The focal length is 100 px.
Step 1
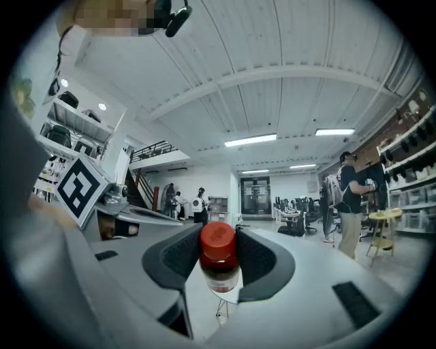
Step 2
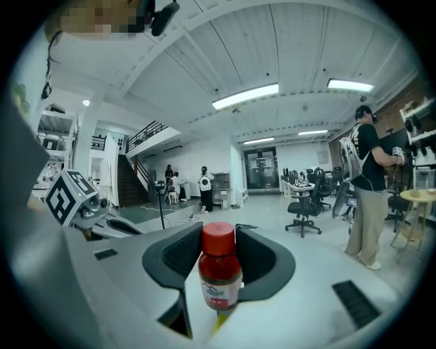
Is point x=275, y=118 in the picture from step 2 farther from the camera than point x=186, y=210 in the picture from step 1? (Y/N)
N
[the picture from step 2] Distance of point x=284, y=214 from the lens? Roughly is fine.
About 242 cm
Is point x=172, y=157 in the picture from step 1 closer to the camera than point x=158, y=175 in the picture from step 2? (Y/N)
Y
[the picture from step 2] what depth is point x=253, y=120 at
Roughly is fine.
About 316 cm
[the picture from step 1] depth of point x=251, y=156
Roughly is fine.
About 417 cm
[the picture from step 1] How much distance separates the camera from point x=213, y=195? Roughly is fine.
About 445 cm
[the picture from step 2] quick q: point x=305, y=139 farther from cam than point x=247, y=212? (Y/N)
Y
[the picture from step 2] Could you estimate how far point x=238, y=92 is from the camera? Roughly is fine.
About 150 cm
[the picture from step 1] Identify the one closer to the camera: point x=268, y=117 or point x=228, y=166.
Point x=268, y=117
